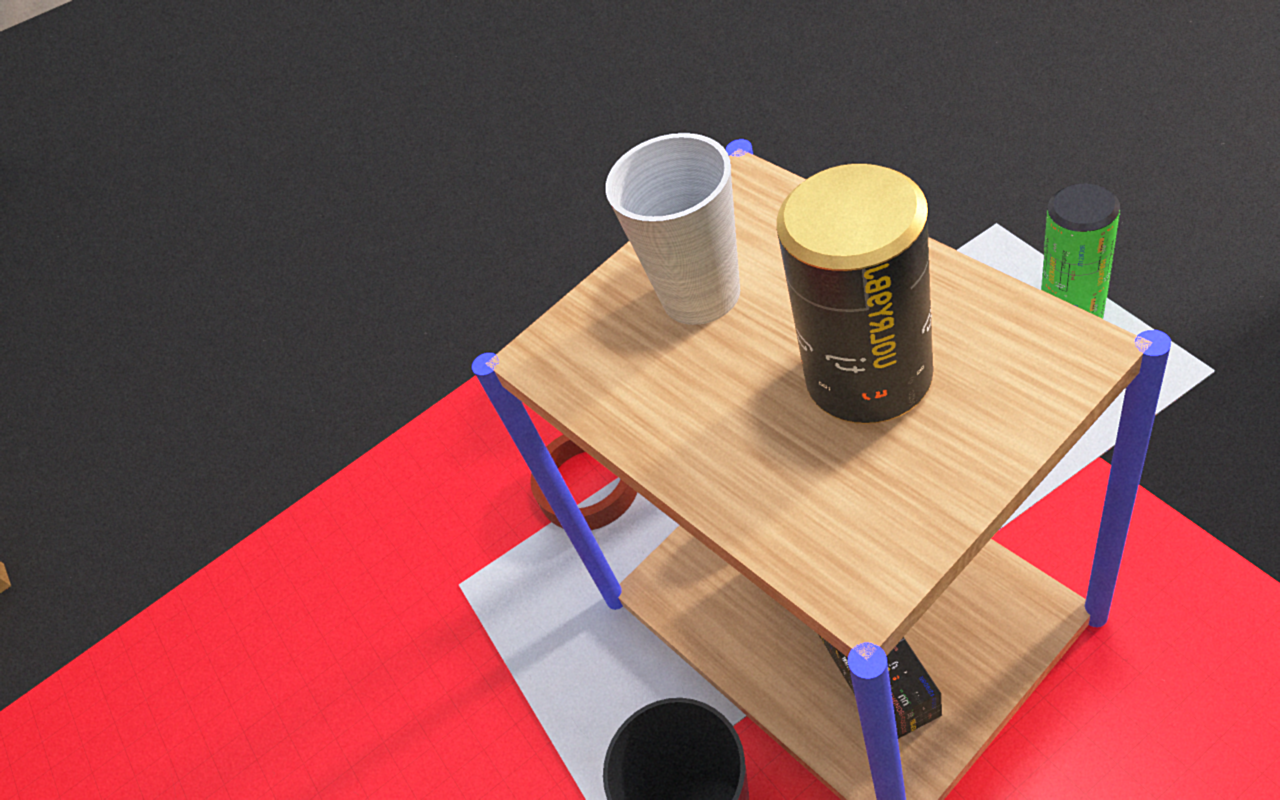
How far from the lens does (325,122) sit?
2.555 m

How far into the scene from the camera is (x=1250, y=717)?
2.340ft

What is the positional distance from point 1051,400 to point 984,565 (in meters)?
0.305

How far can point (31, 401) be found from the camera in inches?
86.09

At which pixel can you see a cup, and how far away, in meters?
(687,239), 0.554 meters

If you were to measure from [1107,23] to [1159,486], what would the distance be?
1076 millimetres

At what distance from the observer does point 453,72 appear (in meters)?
2.555

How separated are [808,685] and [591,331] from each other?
326 mm

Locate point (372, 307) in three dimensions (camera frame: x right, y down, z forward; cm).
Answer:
(-52.9, -18.3, 211.3)

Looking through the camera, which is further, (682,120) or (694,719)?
(682,120)

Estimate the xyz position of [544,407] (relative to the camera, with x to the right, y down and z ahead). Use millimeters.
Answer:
(-54, 4, 607)

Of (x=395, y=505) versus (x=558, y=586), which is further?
(x=395, y=505)

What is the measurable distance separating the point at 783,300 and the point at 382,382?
147.7 cm

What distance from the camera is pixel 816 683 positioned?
779 millimetres

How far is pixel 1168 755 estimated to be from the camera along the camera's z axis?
2.333 ft

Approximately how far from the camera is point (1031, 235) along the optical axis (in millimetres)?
1824

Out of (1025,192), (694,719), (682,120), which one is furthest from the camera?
(682,120)

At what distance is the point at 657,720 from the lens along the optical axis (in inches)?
27.88
